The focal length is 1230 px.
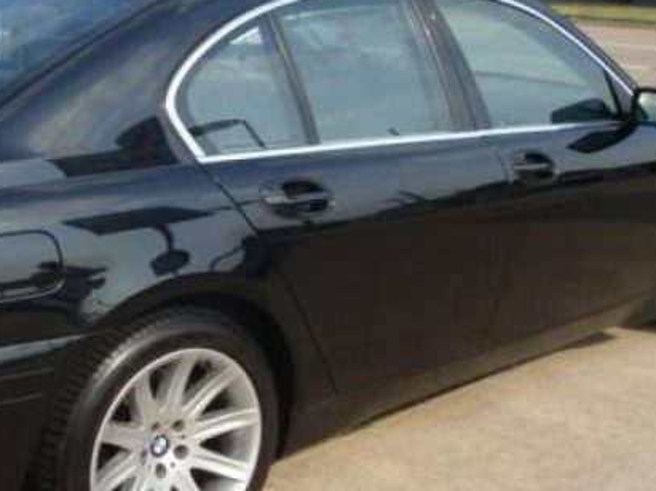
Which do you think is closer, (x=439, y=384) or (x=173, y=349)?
(x=173, y=349)

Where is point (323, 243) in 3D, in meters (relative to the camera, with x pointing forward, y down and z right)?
(3.37, -0.01, -0.01)

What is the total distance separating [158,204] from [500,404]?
198 cm

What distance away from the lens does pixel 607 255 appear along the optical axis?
14.8 feet

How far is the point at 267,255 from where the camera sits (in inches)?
126

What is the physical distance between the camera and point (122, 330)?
2.90 m

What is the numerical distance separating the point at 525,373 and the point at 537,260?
89 centimetres

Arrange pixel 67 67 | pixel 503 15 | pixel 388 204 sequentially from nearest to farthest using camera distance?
pixel 67 67, pixel 388 204, pixel 503 15

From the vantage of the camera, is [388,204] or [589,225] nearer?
[388,204]

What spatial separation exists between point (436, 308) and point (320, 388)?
1.69 ft

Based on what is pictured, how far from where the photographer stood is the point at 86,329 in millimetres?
2804

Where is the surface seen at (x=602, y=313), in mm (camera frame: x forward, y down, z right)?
(4614, 253, 1013)

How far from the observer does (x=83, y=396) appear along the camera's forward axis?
2835 mm

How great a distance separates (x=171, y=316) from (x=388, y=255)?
800mm

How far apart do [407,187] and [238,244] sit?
0.70m

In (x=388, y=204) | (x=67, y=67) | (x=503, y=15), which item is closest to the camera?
(x=67, y=67)

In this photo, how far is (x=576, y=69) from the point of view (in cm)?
451

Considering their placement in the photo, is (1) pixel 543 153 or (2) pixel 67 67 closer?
(2) pixel 67 67

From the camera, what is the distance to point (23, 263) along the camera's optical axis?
8.89ft

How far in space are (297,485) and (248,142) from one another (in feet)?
3.72

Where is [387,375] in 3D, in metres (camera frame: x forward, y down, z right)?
(3.69, 0.39, 0.18)

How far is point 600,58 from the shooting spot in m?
4.59

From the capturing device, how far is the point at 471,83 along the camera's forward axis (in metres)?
3.99
